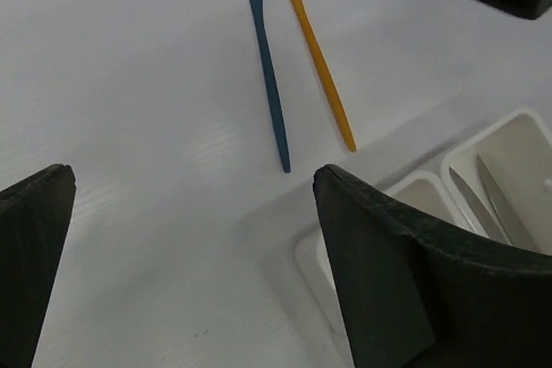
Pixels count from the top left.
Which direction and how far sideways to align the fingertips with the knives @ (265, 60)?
Right: 0.047 m
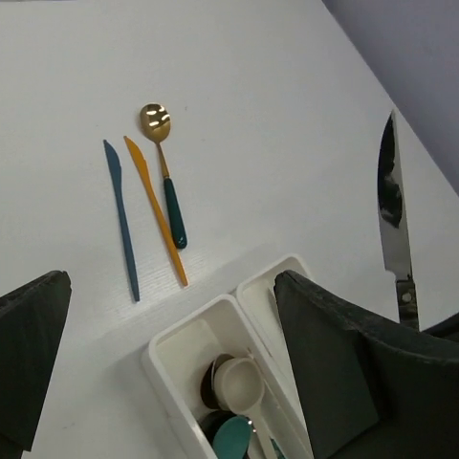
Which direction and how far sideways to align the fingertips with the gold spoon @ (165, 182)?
Left: 0.018 m
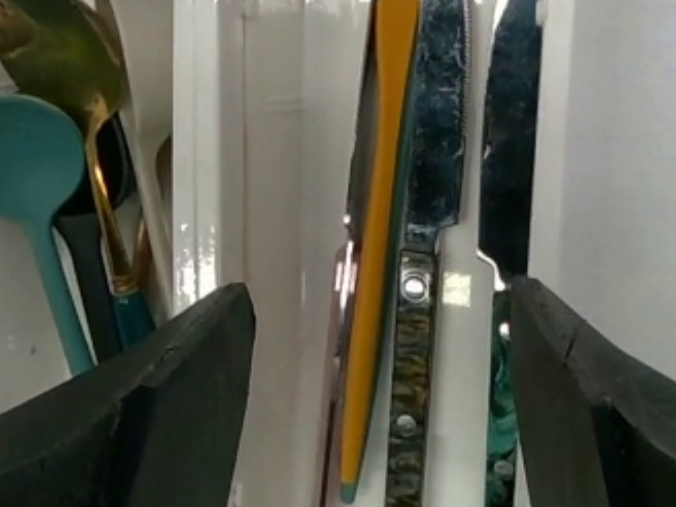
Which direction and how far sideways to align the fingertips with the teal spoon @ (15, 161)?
Left: 0.117 m
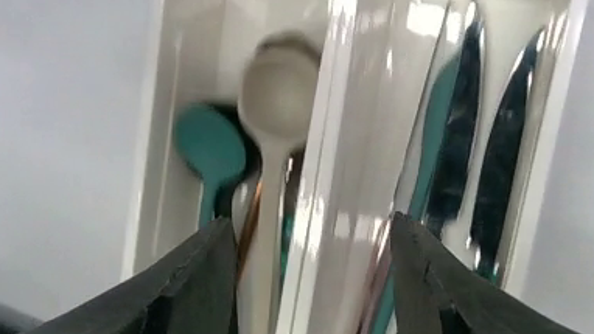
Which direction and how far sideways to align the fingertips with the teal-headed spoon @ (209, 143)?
Left: 0.058 m
